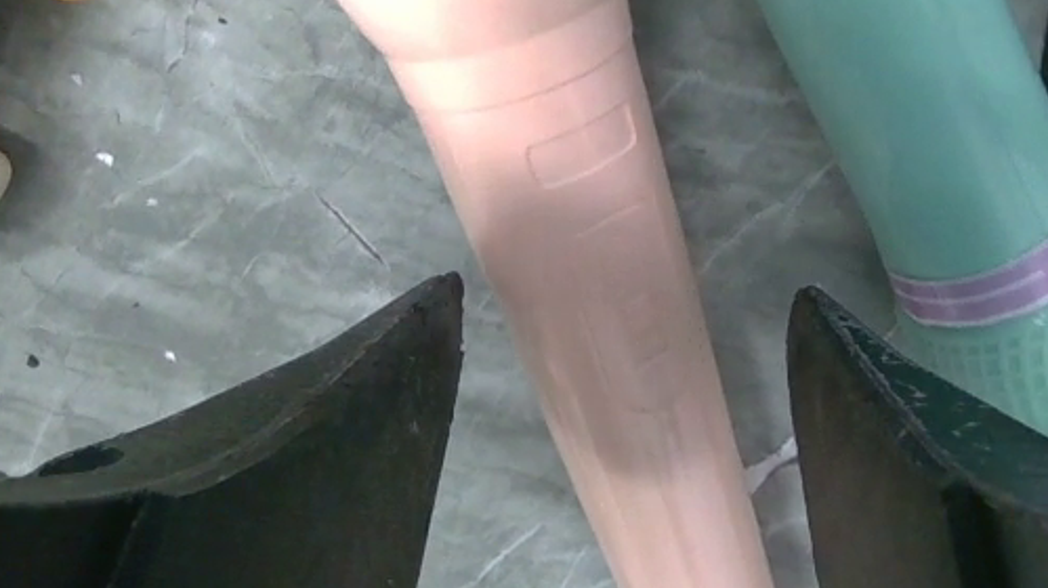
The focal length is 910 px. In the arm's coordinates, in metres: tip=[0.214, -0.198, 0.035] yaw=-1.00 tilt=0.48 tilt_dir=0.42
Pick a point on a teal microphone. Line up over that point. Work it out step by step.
Teal microphone: pixel (885, 43)
Going straight down, the gripper lands at: (622, 300)
Offset right in the image ≈ 0.037 m
Offset up in the image ≈ 0.045 m
Image right, in the arm's axes = (cos(yaw), sin(yaw)) = (cos(-1.00), sin(-1.00)) = (0.540, -0.841)
Image up, in the arm's axes = (-sin(yaw), cos(yaw)) = (0.841, 0.540)
Move = offset right * image right + offset up * image up = 0.037 * (0.540, -0.841) + 0.045 * (0.841, 0.540) = (0.058, -0.007) m
Target = tip + move = (0.214, -0.198) + (0.058, -0.007) = (0.272, -0.205) m
Distance to move = sqrt(0.058^2 + (-0.007)^2) = 0.058 m
Lined up before moving (within 0.02 m)? 0.058 >= 0.02, so no
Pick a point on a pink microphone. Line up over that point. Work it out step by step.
Pink microphone: pixel (580, 213)
Going straight down, the gripper lands at: (622, 300)
Offset right in the image ≈ -0.006 m
Offset up in the image ≈ 0.020 m
Image right, in the arm's axes = (cos(yaw), sin(yaw)) = (cos(-1.00), sin(-1.00)) = (0.540, -0.841)
Image up, in the arm's axes = (-sin(yaw), cos(yaw)) = (0.841, 0.540)
Move = offset right * image right + offset up * image up = -0.006 * (0.540, -0.841) + 0.020 * (0.841, 0.540) = (0.014, 0.016) m
Target = tip + move = (0.214, -0.198) + (0.014, 0.016) = (0.228, -0.182) m
Distance to move = sqrt(0.014^2 + 0.016^2) = 0.021 m
Lined up before moving (within 0.02 m)? 0.021 >= 0.02, so no
